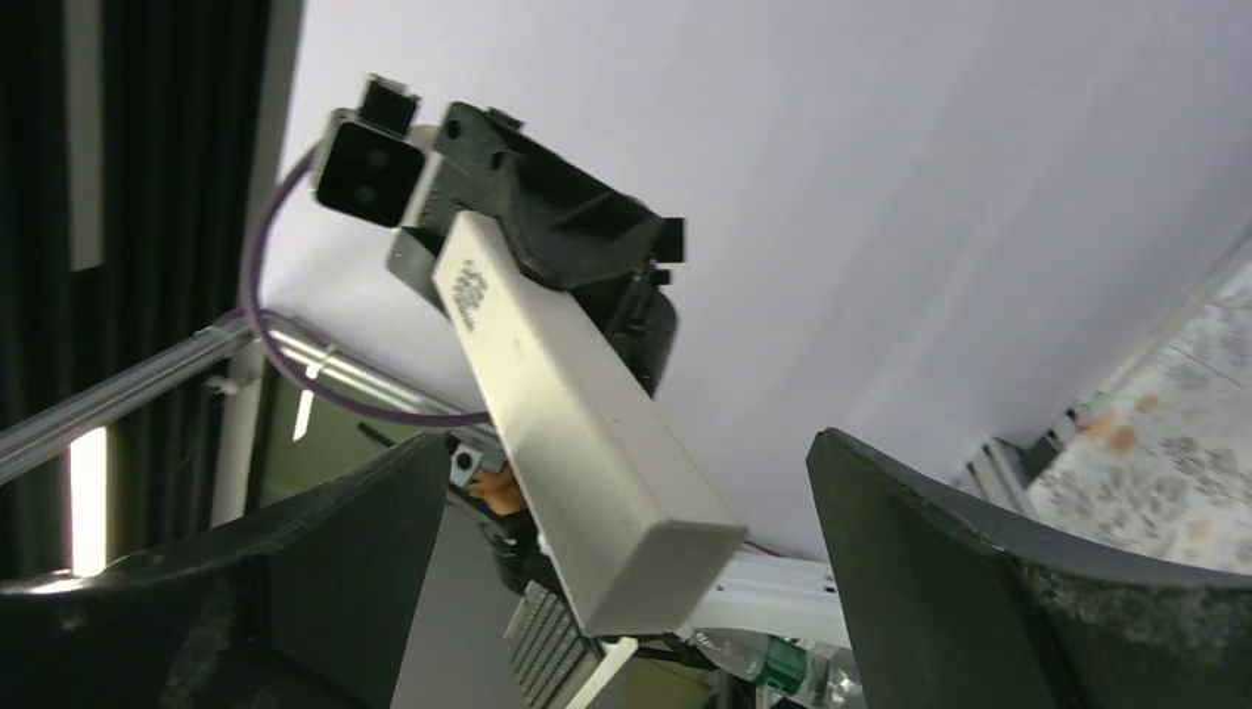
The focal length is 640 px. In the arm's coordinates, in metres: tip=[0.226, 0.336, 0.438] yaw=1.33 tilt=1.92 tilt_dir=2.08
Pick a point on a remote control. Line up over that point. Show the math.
Remote control: at (576, 401)
Going straight down, the gripper lands at: (628, 440)
Gap right in the image: about 0.005 m (as if seen from straight overhead; perspective puts the point's pixel left of the landing spot)
Gap up in the image: about -0.018 m (as if seen from straight overhead; perspective puts the point's pixel above the landing spot)
Image right, in the arm's axes = (cos(yaw), sin(yaw)) = (cos(1.33), sin(1.33)) = (0.238, 0.971)
Image up, in the arm's axes = (-sin(yaw), cos(yaw)) = (-0.971, 0.238)
Move = gap right * image right + gap up * image up = 0.005 * (0.238, 0.971) + (-0.018) * (-0.971, 0.238) = (0.019, 0.001) m
Target = tip + move = (0.226, 0.336) + (0.019, 0.001) = (0.245, 0.337) m
Length of the move = sqrt(0.019^2 + 0.001^2) = 0.019 m
Lined up before the move (within 0.02 m)? 0.019 < 0.02, so yes
